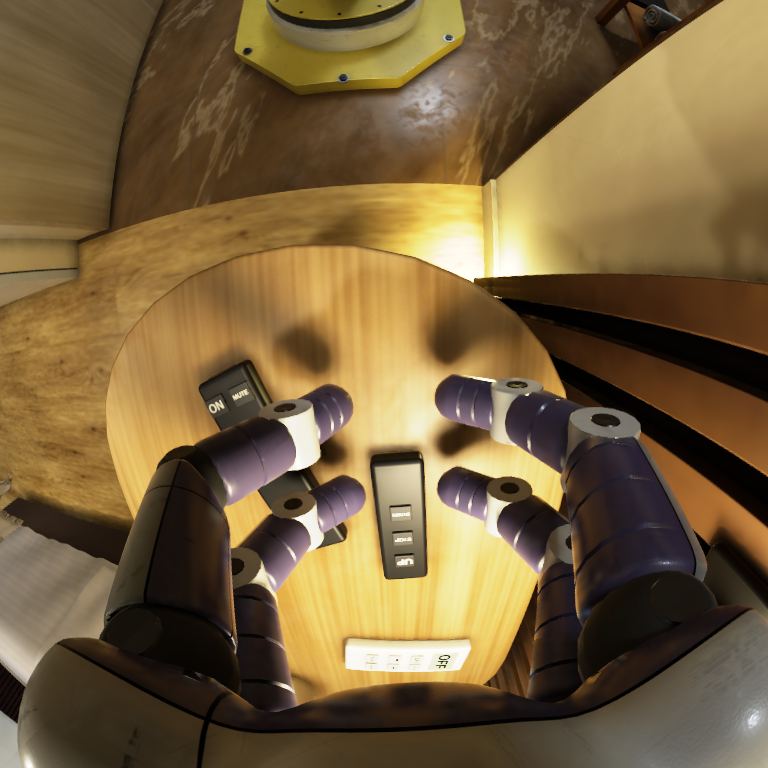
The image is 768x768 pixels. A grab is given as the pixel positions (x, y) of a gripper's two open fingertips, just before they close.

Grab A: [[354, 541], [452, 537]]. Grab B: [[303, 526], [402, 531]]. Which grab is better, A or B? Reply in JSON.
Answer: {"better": "A", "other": "finger_hits_object"}

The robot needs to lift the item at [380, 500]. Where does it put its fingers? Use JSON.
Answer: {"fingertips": [[363, 520], [439, 514]]}

